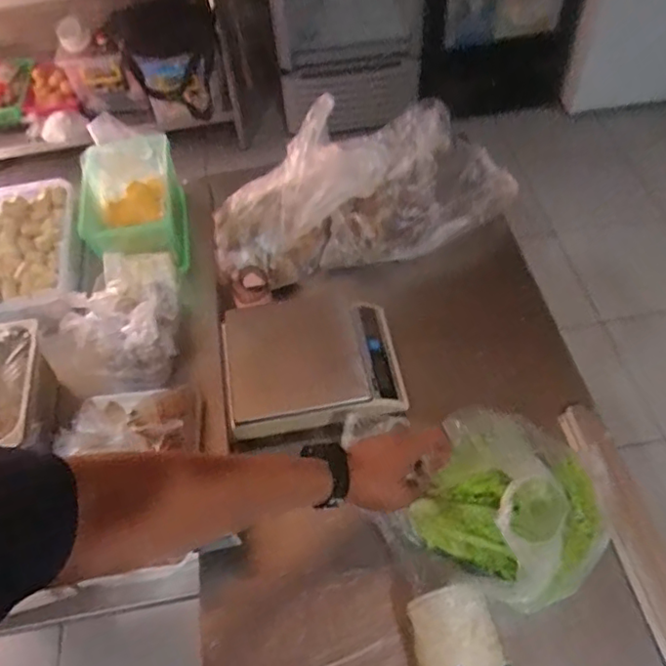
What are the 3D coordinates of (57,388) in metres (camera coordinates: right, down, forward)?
(-0.347, 0.069, 0.745)

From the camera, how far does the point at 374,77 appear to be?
7.339ft

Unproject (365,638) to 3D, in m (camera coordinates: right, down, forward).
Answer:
(0.036, 0.337, 0.655)

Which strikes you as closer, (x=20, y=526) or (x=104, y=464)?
(x=20, y=526)

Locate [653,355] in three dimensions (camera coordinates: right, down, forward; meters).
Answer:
(0.981, 0.070, 1.813)

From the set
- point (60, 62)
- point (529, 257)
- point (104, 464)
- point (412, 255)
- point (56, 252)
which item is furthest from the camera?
point (60, 62)

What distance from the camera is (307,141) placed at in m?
0.876

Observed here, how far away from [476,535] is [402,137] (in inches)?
23.50

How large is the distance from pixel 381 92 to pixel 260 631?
206.0 cm

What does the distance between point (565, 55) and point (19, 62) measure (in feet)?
6.685

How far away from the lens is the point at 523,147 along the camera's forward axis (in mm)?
2292

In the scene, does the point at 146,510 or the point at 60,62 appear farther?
the point at 60,62

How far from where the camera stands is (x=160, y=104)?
2.061m

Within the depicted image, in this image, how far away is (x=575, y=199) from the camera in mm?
2198

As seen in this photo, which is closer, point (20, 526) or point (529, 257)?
point (20, 526)

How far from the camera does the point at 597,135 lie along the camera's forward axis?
7.251 feet

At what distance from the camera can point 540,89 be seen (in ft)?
7.420

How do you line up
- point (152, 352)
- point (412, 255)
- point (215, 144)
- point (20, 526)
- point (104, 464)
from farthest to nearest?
1. point (215, 144)
2. point (412, 255)
3. point (152, 352)
4. point (104, 464)
5. point (20, 526)

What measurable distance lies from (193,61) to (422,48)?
84.8cm

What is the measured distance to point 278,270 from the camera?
934mm

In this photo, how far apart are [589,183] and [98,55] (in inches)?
70.26

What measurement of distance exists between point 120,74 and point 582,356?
5.682 feet

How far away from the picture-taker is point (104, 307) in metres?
0.732
